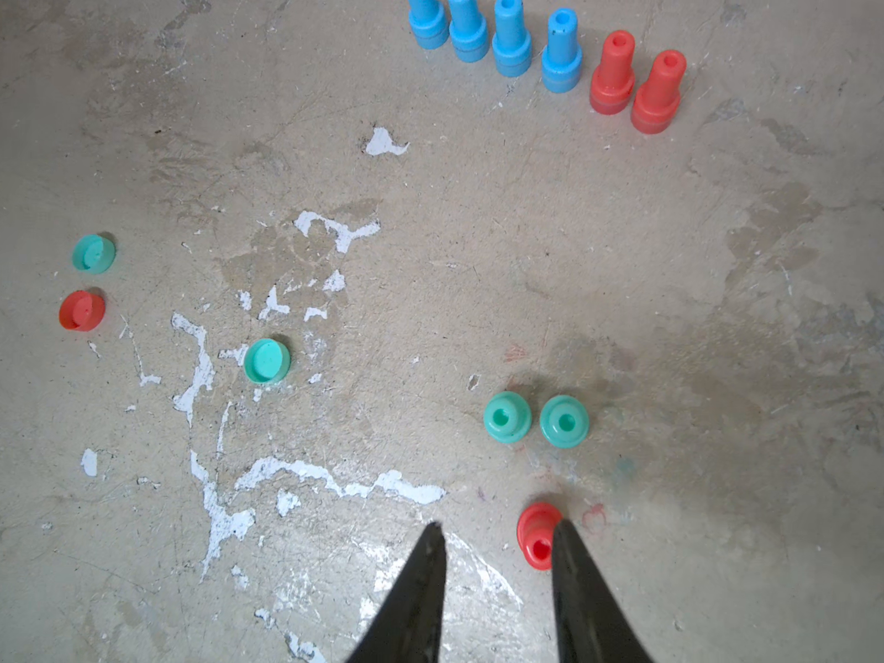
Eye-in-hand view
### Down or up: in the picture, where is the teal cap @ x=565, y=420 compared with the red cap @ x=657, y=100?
down

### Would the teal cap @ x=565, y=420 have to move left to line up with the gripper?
yes

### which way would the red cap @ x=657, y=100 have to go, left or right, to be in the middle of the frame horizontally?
left

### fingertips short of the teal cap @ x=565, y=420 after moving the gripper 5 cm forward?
yes

